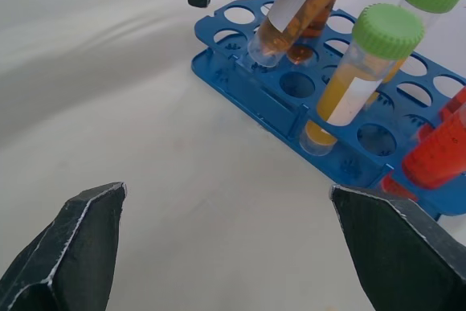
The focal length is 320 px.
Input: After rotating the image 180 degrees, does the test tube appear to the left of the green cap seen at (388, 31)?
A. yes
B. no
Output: B
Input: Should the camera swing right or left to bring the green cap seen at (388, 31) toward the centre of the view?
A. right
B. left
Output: A
